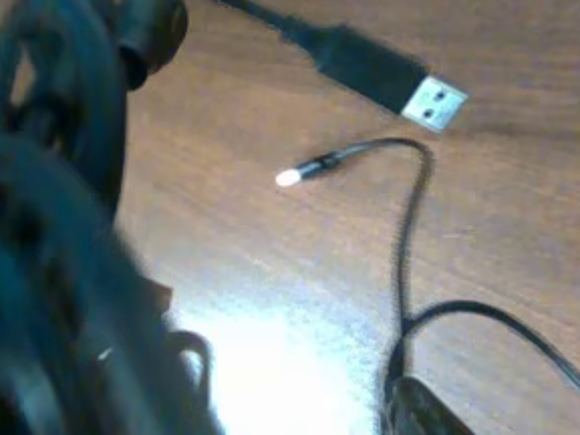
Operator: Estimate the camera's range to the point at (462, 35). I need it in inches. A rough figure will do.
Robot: 12 in
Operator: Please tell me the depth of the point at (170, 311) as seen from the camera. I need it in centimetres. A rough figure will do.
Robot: 41 cm
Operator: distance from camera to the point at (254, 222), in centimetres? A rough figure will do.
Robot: 37 cm
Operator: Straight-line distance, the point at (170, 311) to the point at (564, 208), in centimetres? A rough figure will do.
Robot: 25 cm
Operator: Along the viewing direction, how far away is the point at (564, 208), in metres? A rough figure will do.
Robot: 0.25 m
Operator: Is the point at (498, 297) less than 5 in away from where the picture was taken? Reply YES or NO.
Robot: NO
